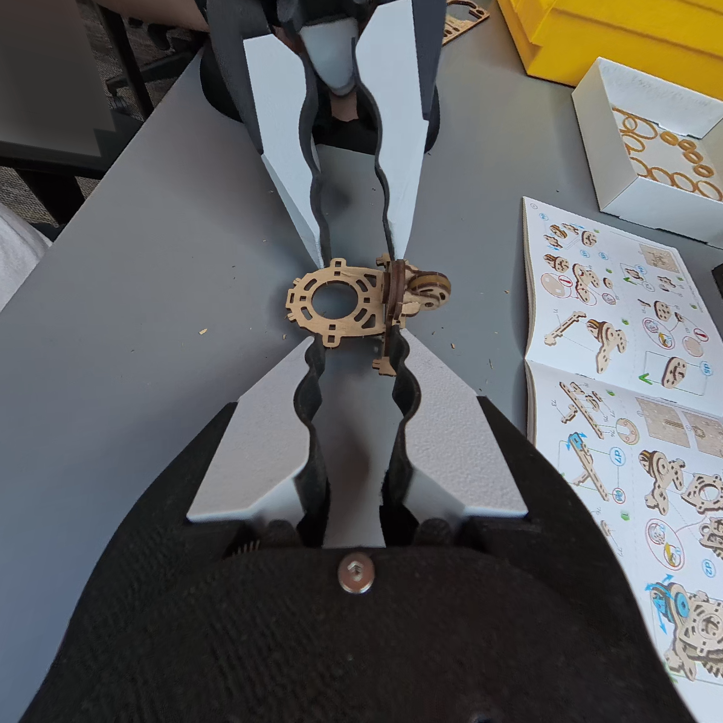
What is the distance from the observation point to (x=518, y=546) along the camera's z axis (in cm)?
5.7

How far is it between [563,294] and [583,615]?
202 mm

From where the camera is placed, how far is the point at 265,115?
0.14 meters

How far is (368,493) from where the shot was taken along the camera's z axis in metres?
0.14

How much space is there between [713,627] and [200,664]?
9.32 inches

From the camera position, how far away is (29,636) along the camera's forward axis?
0.341 ft

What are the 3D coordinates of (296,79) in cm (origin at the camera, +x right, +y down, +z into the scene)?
(-2.8, -12.2, 13.1)

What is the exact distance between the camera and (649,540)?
0.513 feet

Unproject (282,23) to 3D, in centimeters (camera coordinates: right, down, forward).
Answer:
(-3.3, -14.0, 12.6)

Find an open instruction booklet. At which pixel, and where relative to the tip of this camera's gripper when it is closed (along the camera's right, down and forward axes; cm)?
(626, 391), offset (16.9, 3.2, 3.9)

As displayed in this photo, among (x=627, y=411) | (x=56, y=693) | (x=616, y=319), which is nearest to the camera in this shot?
(x=56, y=693)

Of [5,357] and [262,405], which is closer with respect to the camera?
[262,405]

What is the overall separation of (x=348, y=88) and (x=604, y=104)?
0.27 metres

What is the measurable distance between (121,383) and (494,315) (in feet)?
0.69

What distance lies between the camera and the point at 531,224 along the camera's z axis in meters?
0.23

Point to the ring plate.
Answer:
(336,301)

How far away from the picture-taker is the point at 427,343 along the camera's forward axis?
0.592 feet

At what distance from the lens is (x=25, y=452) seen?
0.12 meters

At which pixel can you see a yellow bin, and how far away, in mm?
(606, 35), 300 mm

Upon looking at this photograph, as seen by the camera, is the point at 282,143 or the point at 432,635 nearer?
the point at 432,635
